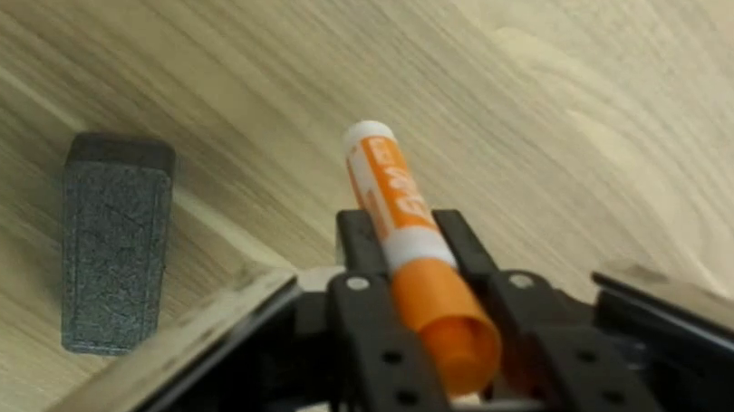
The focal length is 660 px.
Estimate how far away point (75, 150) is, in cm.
31.8
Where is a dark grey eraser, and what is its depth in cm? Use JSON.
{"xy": [120, 167], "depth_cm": 31.4}
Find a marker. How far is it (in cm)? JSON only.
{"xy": [438, 307], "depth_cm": 12.4}
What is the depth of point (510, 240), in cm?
38.7
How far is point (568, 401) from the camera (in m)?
0.089
